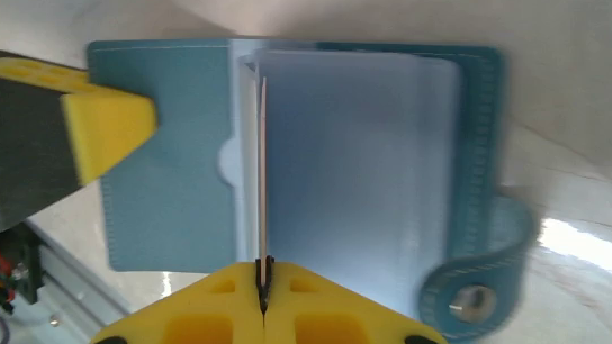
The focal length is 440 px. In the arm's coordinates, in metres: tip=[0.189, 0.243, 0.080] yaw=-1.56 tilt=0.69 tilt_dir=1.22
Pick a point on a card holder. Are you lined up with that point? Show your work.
Card holder: at (363, 155)
Where the gripper would land, going straight down: (372, 202)
Gap right in the image ≈ -0.003 m
Gap up in the image ≈ 0.015 m
Image right, in the arm's axes = (cos(yaw), sin(yaw)) = (cos(-1.56), sin(-1.56)) = (0.011, -1.000)
Image up, in the arm's axes = (-sin(yaw), cos(yaw)) = (1.000, 0.011)
Move = gap right × image right + gap up × image up = -0.003 × (0.011, -1.000) + 0.015 × (1.000, 0.011) = (0.015, 0.003) m
Goal = tip + move = (0.189, 0.243) + (0.015, 0.003) = (0.204, 0.246) m
Distance to move = √(0.015² + 0.003²) = 0.015 m
Lined up (within 0.02 m)? 0.015 < 0.02, so yes
